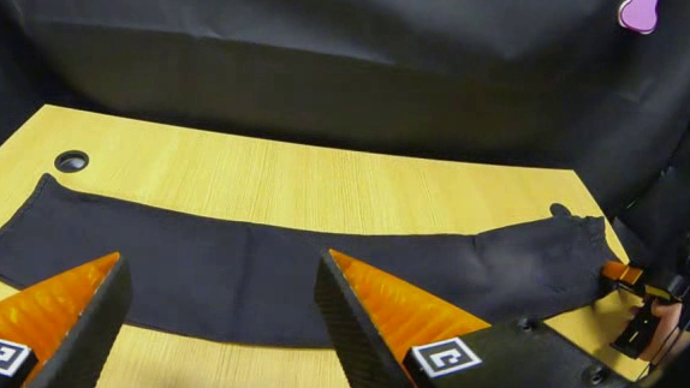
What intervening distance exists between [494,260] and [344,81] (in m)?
0.39

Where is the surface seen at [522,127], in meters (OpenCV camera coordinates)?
(0.358, -0.122, 0.700)

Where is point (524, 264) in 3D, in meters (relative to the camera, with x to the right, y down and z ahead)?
(0.272, 0.131, 0.526)

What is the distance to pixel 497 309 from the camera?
0.46 meters

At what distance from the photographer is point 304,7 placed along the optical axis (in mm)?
484

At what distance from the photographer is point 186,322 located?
1.123 feet

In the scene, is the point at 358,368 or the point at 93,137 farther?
the point at 93,137

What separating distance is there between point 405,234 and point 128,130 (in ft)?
1.58

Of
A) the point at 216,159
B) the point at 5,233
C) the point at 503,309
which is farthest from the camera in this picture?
the point at 216,159

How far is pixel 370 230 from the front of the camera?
53.3 centimetres

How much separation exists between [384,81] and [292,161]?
208 millimetres

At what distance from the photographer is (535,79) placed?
0.62 meters

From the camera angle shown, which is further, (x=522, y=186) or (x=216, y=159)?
(x=522, y=186)

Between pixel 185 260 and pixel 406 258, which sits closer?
pixel 185 260

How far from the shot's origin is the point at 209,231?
1.458ft

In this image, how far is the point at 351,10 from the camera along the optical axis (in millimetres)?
494

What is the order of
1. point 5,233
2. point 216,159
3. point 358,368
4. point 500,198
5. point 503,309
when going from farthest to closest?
point 500,198
point 216,159
point 503,309
point 5,233
point 358,368

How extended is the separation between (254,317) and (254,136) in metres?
0.39

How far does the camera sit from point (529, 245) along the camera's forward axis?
557mm

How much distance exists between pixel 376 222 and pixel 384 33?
1.024 ft

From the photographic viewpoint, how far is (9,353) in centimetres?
5.9

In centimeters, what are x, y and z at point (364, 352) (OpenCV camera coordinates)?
(0.9, 5.4, 10.7)

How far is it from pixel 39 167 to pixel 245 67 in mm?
367
